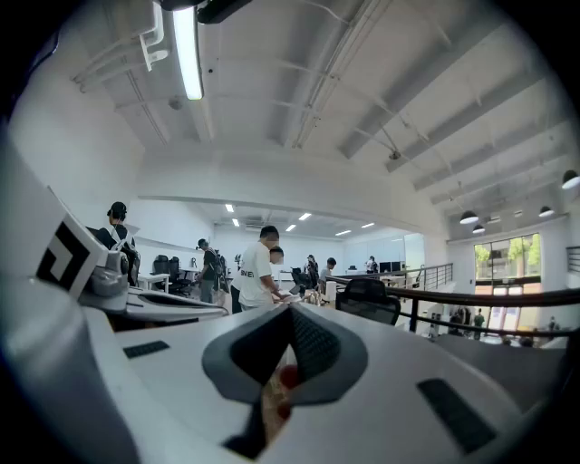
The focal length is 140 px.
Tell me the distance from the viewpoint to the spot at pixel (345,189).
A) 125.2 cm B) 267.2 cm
B
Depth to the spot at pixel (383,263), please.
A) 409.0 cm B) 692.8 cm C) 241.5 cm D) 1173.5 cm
A
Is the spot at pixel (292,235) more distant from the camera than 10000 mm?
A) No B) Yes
A
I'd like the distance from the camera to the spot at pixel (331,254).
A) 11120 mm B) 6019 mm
B
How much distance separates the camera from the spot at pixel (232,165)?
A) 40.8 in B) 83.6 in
B
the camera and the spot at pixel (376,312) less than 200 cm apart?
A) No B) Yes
B
